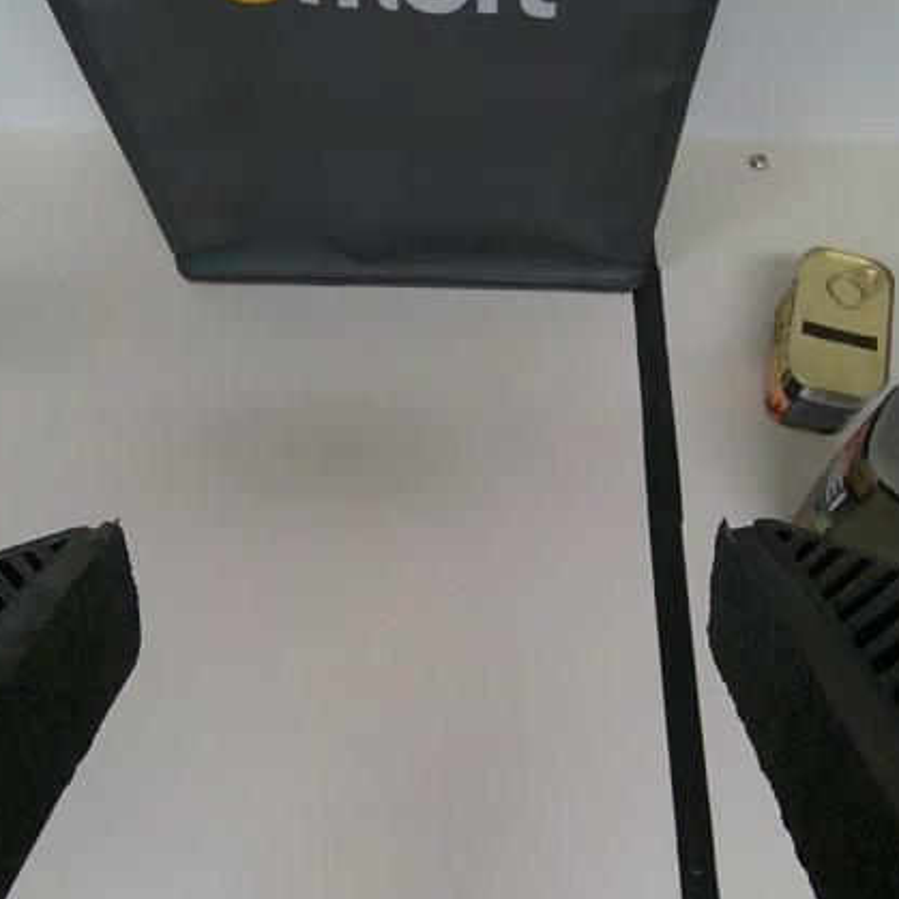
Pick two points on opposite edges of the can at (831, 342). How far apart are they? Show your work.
Real size: about 11.0 cm
Opposite edges: (821, 432), (843, 251)
Apparent size = sqrt((843 - 821)^2 + (432 - 251)^2) = 182 px
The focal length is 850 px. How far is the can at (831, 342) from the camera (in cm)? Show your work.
Distance from the camera = focal length * real size / apparent size = 850 * 11.0 / 182 = 51.4 cm
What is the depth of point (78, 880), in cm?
39.4
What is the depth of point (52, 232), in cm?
56.0
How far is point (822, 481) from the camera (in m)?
0.420
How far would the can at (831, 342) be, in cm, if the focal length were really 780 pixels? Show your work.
Distance from the camera = focal length * real size / apparent size = 780 * 11.0 / 182 = 47.1 cm
